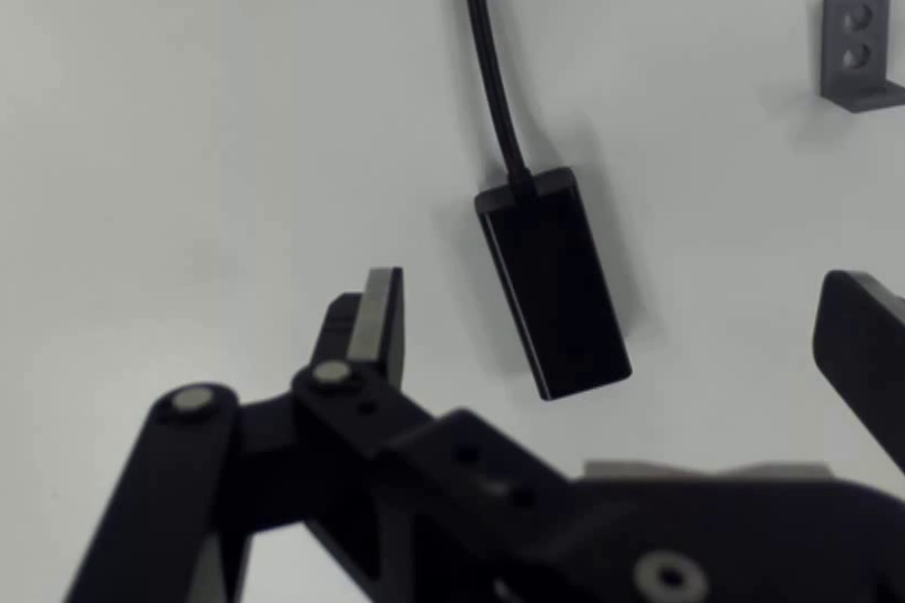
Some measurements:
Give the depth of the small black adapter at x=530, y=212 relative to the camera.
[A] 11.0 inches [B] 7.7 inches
[B]
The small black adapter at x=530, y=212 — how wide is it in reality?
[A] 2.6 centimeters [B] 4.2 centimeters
[A]
